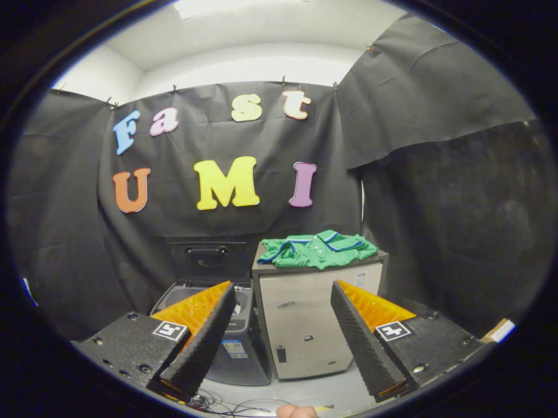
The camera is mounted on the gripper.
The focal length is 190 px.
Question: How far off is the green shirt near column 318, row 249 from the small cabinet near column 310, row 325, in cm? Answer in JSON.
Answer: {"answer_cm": 29.1}

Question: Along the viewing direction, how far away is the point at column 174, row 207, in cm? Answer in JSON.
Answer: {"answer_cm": 98.1}

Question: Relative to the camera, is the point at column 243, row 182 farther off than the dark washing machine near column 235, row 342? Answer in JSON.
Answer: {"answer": true}

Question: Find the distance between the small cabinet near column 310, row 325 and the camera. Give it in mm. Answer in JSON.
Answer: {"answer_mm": 472}

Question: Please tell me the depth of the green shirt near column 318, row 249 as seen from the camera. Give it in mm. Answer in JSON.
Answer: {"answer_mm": 539}

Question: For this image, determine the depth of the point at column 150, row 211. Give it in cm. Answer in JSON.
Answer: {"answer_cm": 96.0}

